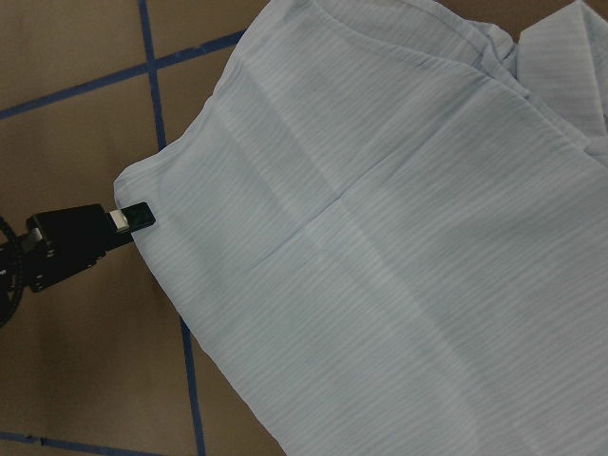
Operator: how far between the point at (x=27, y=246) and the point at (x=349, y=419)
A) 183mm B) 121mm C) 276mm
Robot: C
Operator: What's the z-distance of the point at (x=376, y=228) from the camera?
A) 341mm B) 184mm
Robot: A
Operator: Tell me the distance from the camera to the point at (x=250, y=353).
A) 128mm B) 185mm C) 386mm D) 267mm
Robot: C
